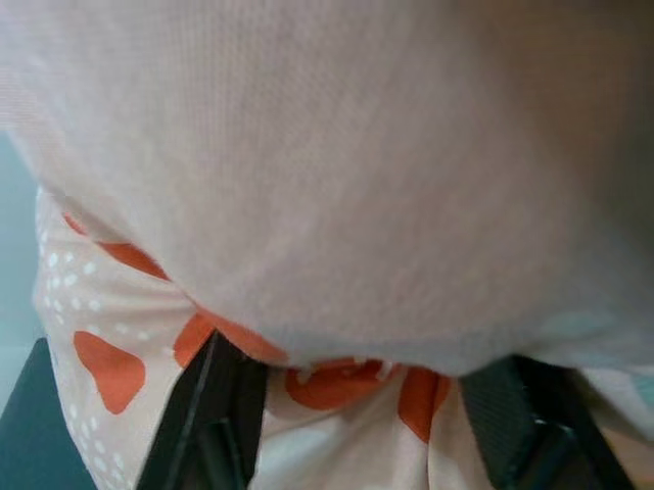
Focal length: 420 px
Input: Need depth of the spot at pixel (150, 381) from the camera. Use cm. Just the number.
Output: 11.9
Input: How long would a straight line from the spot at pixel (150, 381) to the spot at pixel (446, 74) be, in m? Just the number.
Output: 0.111
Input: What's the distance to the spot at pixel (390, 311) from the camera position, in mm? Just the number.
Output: 62
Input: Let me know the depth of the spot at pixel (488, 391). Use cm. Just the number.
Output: 7.8
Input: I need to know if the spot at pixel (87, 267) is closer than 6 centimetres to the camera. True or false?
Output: false
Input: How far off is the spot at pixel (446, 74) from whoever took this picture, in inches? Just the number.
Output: 2.2
